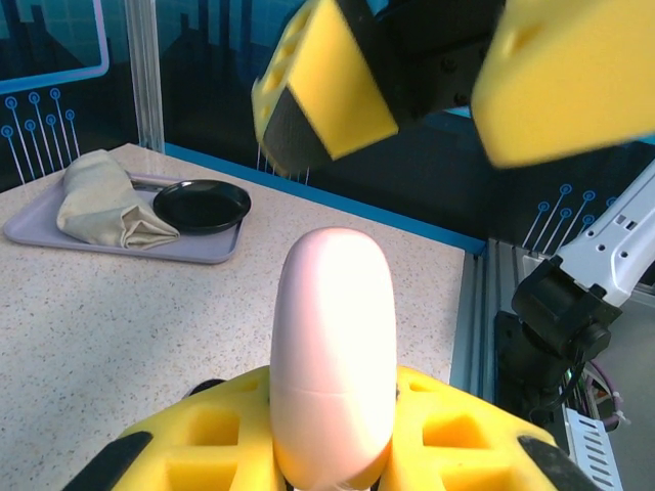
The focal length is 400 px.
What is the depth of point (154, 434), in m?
0.06
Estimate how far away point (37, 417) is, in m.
0.34
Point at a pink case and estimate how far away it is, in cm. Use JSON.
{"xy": [333, 347], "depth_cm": 5.6}
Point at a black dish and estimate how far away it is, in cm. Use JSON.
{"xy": [202, 205], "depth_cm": 64.2}
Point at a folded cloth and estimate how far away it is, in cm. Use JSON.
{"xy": [102, 199], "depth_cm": 58.7}
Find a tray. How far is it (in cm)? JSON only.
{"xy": [32, 227], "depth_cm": 54.6}
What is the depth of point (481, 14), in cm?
13.3
